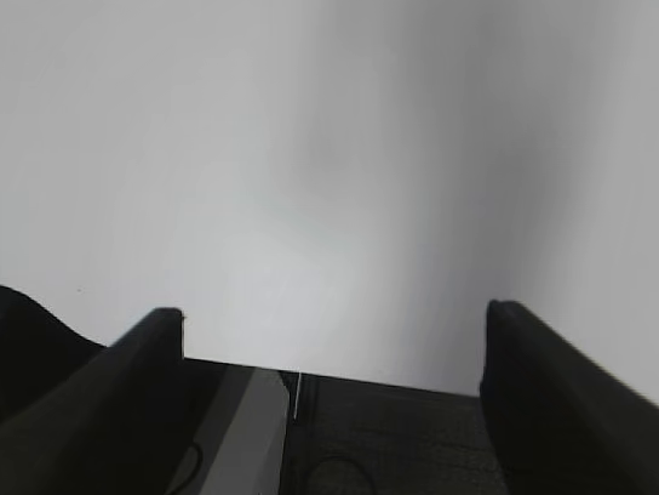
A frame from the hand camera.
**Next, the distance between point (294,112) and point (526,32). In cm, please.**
10.8 cm.

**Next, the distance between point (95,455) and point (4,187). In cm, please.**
23.9 cm.

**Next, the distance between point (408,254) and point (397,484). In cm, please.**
63.1 cm.

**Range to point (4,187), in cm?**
28.0 cm.

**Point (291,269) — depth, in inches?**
11.1 in.

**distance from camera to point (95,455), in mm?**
81 mm.

